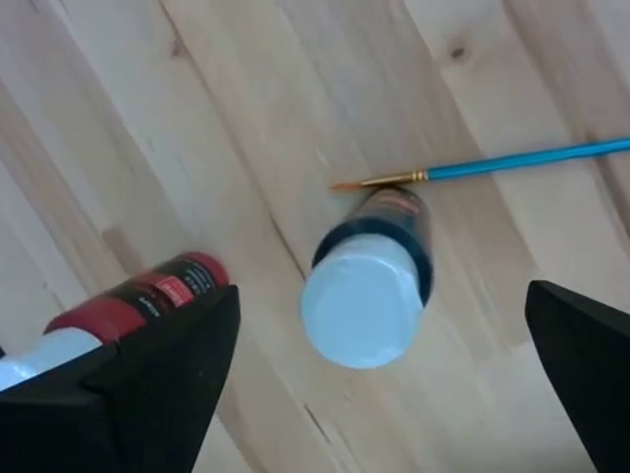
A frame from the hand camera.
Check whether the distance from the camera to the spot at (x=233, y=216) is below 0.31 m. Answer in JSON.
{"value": true}
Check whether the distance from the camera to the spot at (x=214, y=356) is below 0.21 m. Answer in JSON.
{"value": true}
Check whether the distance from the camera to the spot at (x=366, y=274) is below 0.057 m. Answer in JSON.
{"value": false}
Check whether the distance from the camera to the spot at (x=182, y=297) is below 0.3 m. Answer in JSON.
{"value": true}
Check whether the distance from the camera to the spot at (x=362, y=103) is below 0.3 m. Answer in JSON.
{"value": true}
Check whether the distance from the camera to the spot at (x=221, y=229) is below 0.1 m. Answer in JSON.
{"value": false}
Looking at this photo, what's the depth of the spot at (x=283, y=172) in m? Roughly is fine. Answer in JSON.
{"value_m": 0.19}
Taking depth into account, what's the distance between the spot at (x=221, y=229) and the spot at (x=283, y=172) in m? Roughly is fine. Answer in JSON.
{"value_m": 0.04}
